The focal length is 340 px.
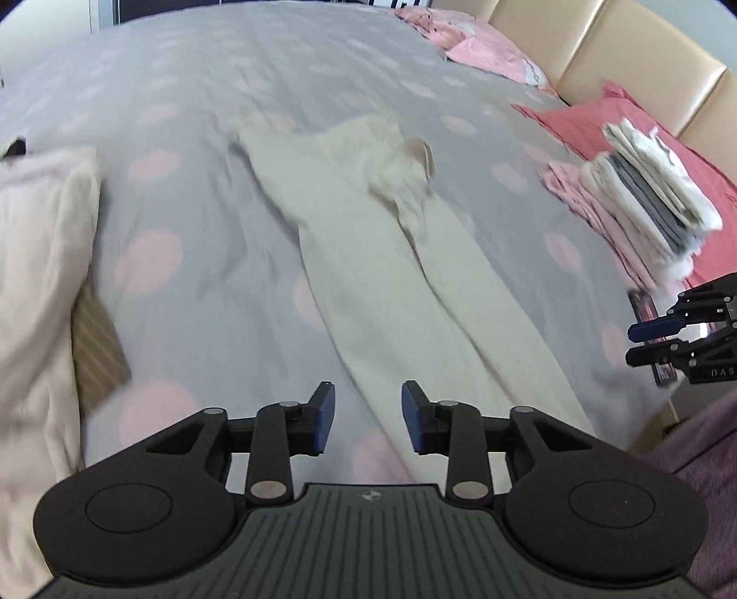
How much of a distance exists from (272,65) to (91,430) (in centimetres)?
67.4

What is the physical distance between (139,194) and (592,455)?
0.419 m

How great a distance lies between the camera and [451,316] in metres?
0.318

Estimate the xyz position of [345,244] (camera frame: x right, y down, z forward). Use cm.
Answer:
(-2.4, -5.9, 32.3)

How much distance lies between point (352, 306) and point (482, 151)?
0.388 meters

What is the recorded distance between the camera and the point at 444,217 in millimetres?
387

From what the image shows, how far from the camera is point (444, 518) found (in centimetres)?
5.2

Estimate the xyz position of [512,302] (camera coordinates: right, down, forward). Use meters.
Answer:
(0.149, -0.004, 0.343)

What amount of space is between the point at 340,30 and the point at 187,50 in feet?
1.506

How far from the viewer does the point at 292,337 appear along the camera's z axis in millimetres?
268

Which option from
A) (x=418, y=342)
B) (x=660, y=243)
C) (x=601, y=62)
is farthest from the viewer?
(x=601, y=62)

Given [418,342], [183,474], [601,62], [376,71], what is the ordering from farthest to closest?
[601,62] → [376,71] → [418,342] → [183,474]

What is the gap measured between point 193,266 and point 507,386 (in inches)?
11.86

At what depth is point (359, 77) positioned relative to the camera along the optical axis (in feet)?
1.864

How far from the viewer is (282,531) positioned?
1.86 inches

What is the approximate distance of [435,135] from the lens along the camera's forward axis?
19.53 inches

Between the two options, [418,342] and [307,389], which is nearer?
[307,389]

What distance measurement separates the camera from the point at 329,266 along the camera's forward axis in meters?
0.309

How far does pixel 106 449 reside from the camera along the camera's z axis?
18.3cm

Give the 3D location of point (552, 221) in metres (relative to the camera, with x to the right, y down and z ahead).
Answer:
(0.268, -0.126, 0.448)

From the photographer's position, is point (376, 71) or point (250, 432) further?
point (376, 71)

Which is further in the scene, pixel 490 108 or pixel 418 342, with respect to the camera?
pixel 490 108

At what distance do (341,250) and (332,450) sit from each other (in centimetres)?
17.9
